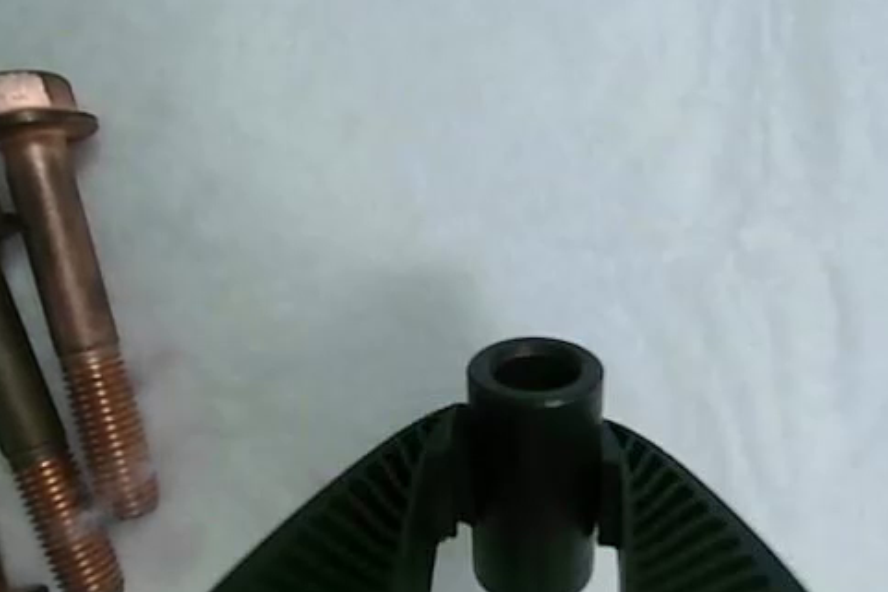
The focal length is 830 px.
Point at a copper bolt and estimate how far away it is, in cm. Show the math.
Location: (24, 117)
Opposite edges: (4, 72), (143, 428)
Apparent span = √((143 - 4)² + (428 - 72)²) = 382 px
Real span ≈ 6.2 cm
Distance = focal length × real span / apparent span = 830 × 6.2 / 382 = 13.5 cm
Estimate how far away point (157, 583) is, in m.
0.149
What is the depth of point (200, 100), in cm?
14.9
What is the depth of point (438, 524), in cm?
11.6
